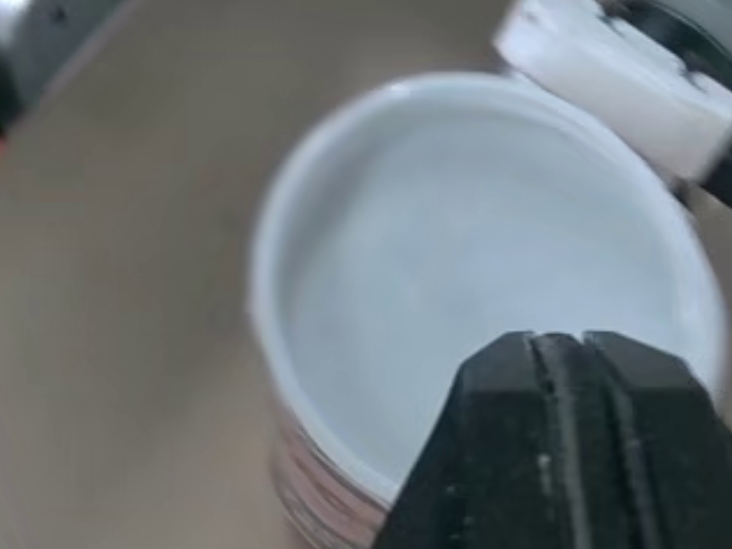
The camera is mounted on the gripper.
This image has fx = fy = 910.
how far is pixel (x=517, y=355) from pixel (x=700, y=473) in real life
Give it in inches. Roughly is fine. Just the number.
1
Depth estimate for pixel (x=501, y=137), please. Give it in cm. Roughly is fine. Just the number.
13
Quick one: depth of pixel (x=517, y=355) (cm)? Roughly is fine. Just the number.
8
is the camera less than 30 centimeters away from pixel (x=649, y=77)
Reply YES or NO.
YES
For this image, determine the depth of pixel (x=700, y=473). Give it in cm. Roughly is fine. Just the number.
6
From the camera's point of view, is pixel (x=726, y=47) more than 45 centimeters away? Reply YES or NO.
NO
